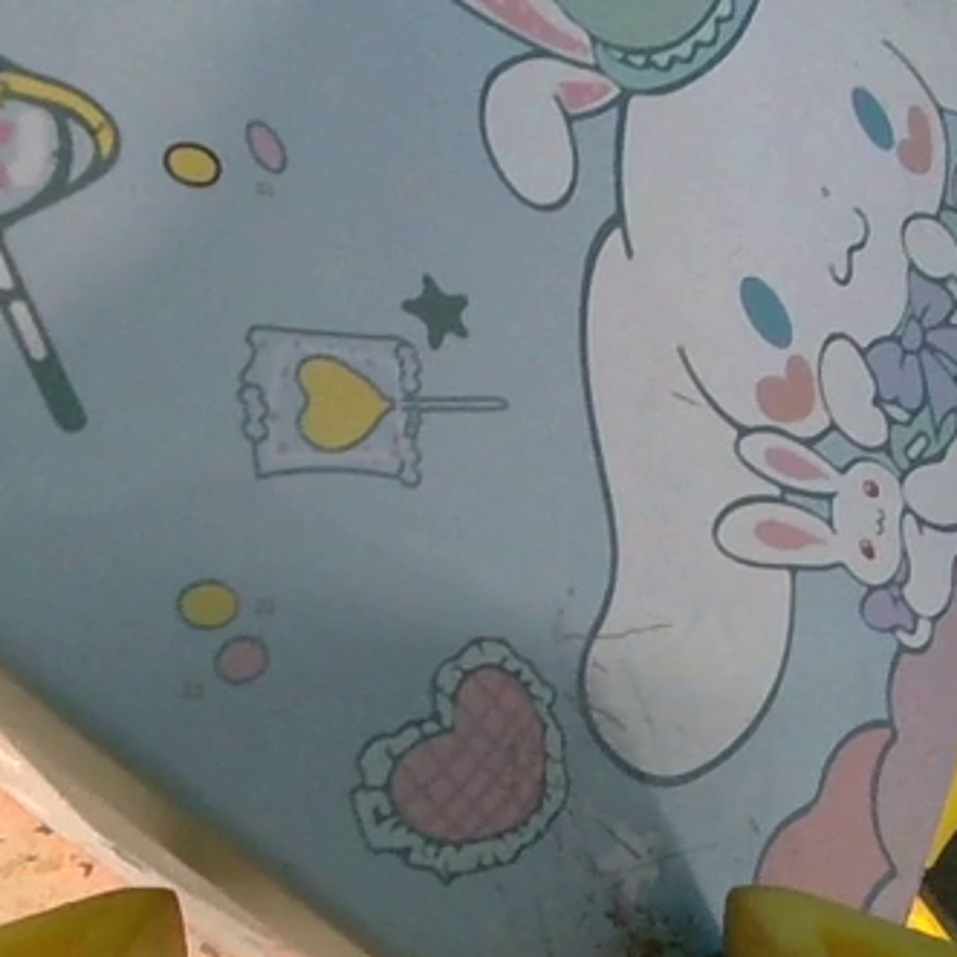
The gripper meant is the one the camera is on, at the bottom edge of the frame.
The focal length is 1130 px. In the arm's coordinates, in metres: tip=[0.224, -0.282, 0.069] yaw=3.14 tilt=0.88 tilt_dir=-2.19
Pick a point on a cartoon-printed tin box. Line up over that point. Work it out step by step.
Cartoon-printed tin box: pixel (412, 354)
Spot straight below the gripper: (443, 955)
Error right in the image ≈ -0.009 m
Error up in the image ≈ 0.047 m
Image right, in the arm's axes = (cos(yaw), sin(yaw)) = (cos(3.14), sin(3.14)) = (-1.000, 0.002)
Image up, in the arm's axes = (-sin(yaw), cos(yaw)) = (-0.002, -1.000)
Move = error right * image right + error up * image up = -0.009 * (-1.000, 0.002) + 0.047 * (-0.002, -1.000) = (0.009, -0.047) m
New position = tip + move = (0.224, -0.282) + (0.009, -0.047) = (0.233, -0.329) m
Distance to move = sqrt(0.009^2 + (-0.047)^2) = 0.048 m
Lined up already (within 0.02 m)? 0.048 >= 0.02, so no
